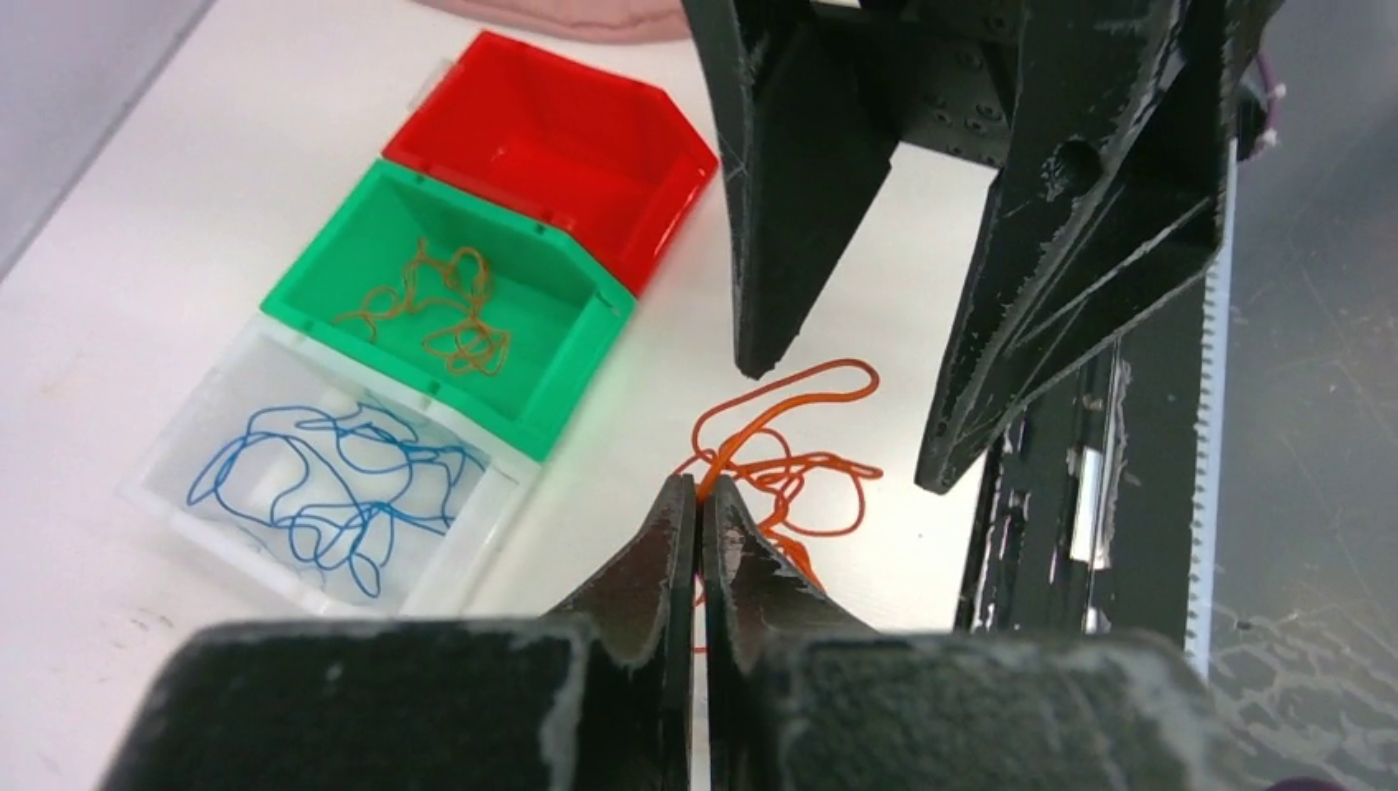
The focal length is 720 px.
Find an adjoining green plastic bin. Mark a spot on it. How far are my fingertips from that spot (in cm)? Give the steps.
Where the fingertips would meet: at (701, 487), depth ≈ 14.9 cm
Adjoining green plastic bin: at (561, 304), depth ≈ 48.6 cm
Ahead = object depth - fingertip depth = 48.6 - 14.9 = 33.7 cm
Right of the fingertips ≈ -10.0 cm
Down from the fingertips ≈ -8.3 cm
Total distance = √(ahead² + right² + down²) = √(33.7² + (-10.0)² + (-8.3)²) = 36.1 cm
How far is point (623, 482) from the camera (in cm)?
44.3
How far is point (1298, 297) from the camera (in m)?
0.47
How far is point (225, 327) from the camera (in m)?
0.50
